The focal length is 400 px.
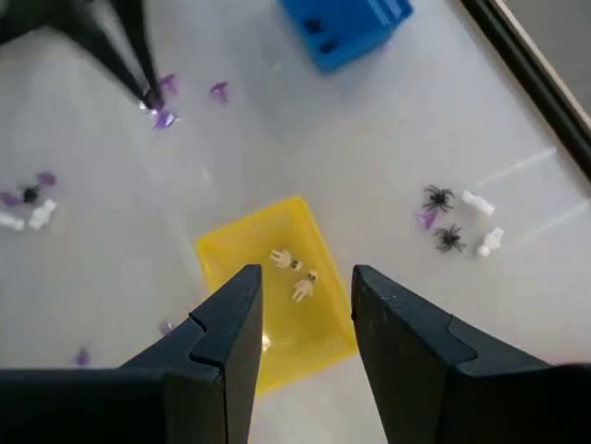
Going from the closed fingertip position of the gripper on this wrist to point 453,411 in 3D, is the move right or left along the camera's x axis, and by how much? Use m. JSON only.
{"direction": "right", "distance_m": 0.018}

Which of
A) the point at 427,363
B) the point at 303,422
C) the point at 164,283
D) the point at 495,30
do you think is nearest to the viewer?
the point at 427,363

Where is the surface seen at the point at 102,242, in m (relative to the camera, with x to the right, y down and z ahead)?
(-0.215, 0.023, 0.437)

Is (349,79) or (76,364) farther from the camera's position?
(349,79)

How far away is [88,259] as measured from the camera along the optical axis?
17.07 inches

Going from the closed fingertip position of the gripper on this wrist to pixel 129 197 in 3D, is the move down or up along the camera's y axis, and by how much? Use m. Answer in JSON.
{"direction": "up", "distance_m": 0.045}

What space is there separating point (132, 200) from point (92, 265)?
8.4cm

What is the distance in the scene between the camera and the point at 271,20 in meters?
0.485

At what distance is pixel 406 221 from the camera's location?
43.2cm

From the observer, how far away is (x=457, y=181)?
43.8 centimetres

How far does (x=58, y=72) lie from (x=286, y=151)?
0.305 m

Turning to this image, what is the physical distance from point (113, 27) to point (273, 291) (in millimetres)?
277

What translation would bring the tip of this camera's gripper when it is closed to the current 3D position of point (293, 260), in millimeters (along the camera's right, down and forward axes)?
(-8, 22, 305)

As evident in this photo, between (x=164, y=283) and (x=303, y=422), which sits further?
(x=164, y=283)

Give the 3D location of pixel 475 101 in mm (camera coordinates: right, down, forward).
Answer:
(202, -135, 456)

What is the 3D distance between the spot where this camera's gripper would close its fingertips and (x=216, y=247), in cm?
30.0

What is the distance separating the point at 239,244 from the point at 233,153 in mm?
109

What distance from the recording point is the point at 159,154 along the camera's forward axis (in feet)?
1.493

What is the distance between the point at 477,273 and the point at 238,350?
0.404m

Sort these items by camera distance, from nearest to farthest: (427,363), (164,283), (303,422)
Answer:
(427,363)
(303,422)
(164,283)

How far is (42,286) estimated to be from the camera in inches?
16.88

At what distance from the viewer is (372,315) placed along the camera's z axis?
91 mm

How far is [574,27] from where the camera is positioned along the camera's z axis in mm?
1392

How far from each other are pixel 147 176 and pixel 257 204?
0.132 meters

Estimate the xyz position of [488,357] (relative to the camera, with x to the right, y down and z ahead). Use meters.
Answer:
(0.030, 0.021, 0.063)

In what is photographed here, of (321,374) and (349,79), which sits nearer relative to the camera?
(321,374)

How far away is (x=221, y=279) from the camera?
0.392m
